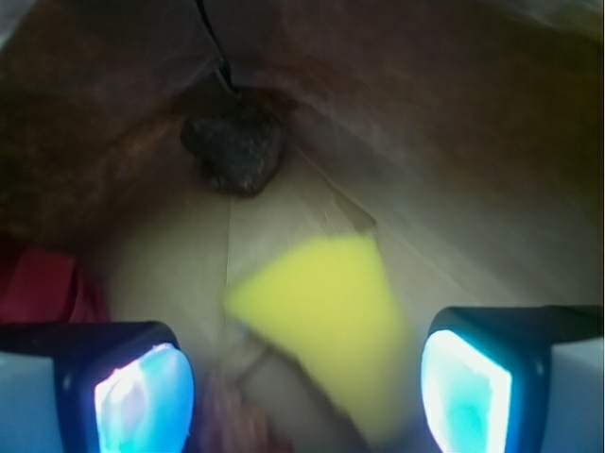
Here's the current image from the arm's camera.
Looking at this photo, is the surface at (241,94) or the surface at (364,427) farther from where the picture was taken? the surface at (241,94)
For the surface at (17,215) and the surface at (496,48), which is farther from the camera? the surface at (17,215)
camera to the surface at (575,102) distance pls 7.0 cm
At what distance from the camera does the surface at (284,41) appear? 10.5 cm
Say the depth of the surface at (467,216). 11.3 cm
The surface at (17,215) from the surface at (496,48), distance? 17.0 cm
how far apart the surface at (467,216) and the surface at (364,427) 8.2 cm
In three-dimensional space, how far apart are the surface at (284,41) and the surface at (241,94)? 3.4 cm
